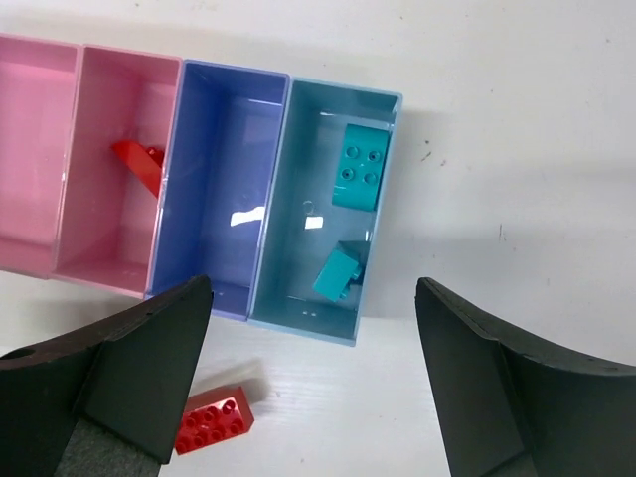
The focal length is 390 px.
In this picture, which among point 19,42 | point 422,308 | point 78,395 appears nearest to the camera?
point 78,395

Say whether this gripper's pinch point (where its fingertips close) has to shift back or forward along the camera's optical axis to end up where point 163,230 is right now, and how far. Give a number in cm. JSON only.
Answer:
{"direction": "forward", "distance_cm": 12.3}

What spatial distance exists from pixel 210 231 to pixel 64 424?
0.903 feet

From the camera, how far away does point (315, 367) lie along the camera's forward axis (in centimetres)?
33.4

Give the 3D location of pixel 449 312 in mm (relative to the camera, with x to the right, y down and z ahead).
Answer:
(33, 21, 106)

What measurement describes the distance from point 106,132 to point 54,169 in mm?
87

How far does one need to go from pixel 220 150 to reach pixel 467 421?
0.293m

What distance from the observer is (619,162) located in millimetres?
304

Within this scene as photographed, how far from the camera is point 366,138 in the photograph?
0.281 m

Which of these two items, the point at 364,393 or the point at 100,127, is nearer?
the point at 100,127

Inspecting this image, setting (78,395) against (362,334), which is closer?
(78,395)

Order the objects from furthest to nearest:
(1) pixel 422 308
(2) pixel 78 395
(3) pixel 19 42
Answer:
1. (3) pixel 19 42
2. (1) pixel 422 308
3. (2) pixel 78 395

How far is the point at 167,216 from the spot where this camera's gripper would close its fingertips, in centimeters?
16.7

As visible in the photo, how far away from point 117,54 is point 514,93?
298mm

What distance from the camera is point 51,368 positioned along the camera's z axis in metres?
0.066

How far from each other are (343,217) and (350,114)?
0.083 metres

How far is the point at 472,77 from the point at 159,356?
30.7 centimetres

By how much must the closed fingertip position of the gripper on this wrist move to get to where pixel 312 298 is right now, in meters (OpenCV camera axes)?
(-0.006, 0.034, 0.180)

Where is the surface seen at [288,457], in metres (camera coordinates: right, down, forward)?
(-0.034, 0.195, 0.340)

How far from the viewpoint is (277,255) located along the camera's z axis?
0.308 metres

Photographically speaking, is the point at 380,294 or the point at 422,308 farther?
the point at 380,294

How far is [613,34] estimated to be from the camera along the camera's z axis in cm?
30.0

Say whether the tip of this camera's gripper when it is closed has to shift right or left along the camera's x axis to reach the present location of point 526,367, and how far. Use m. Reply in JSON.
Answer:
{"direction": "right", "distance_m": 0.041}

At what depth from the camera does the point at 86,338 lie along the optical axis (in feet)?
0.285

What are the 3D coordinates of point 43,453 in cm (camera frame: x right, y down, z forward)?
(-4.9, 3.7, 6.6)

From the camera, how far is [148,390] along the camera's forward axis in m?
0.099

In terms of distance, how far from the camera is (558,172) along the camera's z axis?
1.011ft
